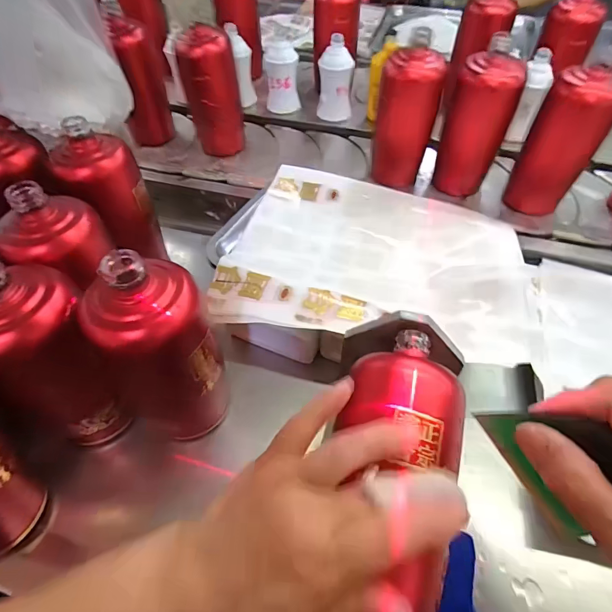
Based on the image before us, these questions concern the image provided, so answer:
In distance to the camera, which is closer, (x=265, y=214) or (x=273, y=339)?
(x=273, y=339)

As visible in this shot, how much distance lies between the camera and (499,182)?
1.897 ft

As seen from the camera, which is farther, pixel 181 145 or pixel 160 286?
pixel 181 145

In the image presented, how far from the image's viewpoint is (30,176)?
0.40m

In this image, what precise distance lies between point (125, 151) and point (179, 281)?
0.22 m

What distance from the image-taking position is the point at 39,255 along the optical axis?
0.31 metres

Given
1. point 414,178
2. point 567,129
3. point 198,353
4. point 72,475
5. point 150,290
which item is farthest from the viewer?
point 414,178

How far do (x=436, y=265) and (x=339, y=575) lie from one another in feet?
1.09

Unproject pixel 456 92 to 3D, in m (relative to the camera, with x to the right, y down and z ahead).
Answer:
(0.188, -0.266, 0.479)

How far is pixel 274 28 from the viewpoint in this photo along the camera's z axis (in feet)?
3.38

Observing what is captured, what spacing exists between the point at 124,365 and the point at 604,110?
1.849 feet

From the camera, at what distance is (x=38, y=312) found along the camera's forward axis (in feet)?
0.86

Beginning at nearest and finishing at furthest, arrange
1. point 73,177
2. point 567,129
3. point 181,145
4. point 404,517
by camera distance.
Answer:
point 404,517
point 73,177
point 567,129
point 181,145

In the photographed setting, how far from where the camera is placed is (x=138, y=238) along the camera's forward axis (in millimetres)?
445

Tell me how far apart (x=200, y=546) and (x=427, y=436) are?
0.452ft

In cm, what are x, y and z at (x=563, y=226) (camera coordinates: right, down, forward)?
(34.5, -10.7, 51.4)

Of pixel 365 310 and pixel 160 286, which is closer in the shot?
pixel 160 286

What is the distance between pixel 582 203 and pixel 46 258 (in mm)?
673

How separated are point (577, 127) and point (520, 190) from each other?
3.83 inches

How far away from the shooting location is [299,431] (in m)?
0.22

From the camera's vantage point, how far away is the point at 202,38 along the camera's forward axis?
517mm

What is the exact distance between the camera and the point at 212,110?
1.916ft

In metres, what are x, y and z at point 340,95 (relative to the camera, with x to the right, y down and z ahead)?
(0.058, -0.355, 0.648)
